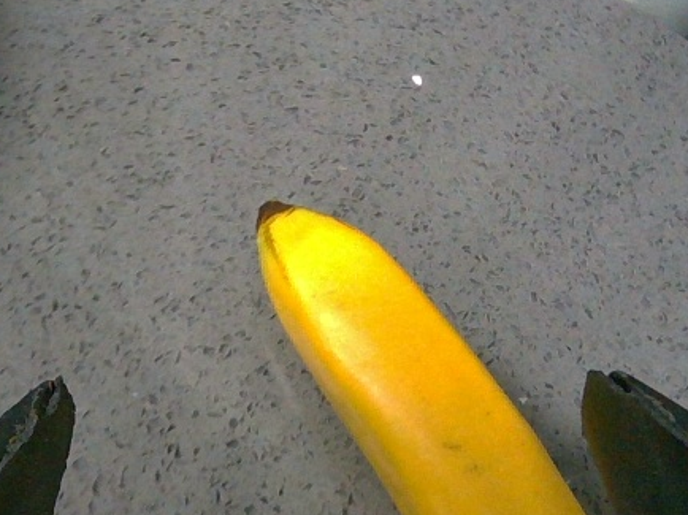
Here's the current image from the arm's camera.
Input: Identify whether the banana at column 424, row 411 is left or right of the gripper in the image.
Output: Right
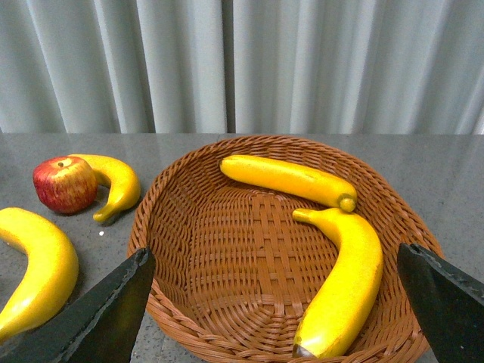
Input: Identify whether the side banana at column 345, row 283 is left or right of the gripper in the image.
Output: Right
